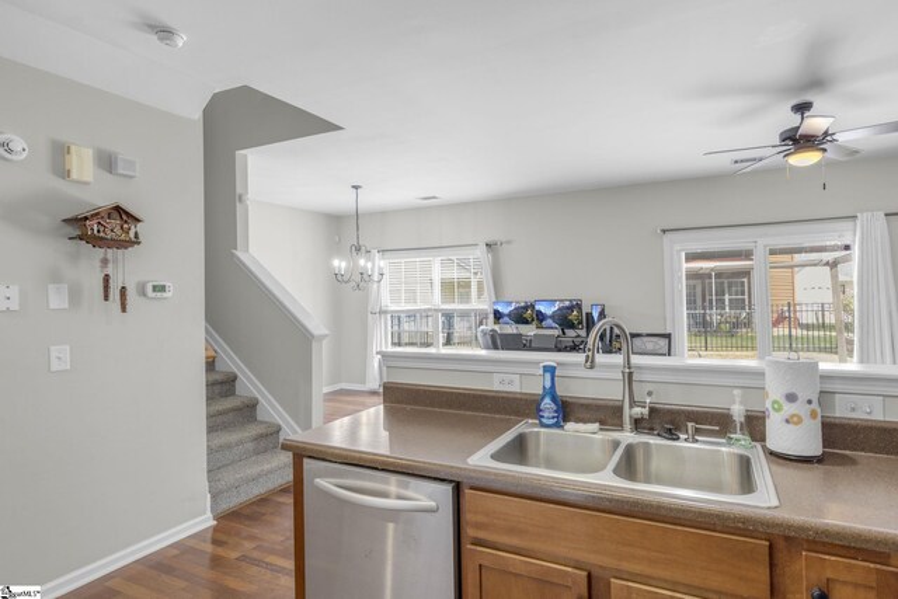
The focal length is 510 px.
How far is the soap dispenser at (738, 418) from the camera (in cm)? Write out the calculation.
Edges: (734, 389), (746, 446)
Actual span ≈ 17.2 cm
Span in the image = √((746 - 734)² + (446 - 389)²) = 58 px
Distance = focal length · actual span / span in the image = 510 · 17.2 / 58 = 151.2 cm
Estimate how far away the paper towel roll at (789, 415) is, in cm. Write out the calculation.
Edges: (793, 358), (795, 459)
Actual span ≈ 27.8 cm
Span in the image = √((795 - 793)² + (459 - 358)²) = 101 px
Distance = focal length · actual span / span in the image = 510 · 27.8 / 101 = 140.4 cm
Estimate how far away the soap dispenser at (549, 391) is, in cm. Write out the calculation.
Edges: (550, 362), (550, 428)
Actual span ≈ 23.0 cm
Span in the image = 428 - 362 = 66 px
Distance = focal length · actual span / span in the image = 510 · 23.0 / 66 = 177.7 cm
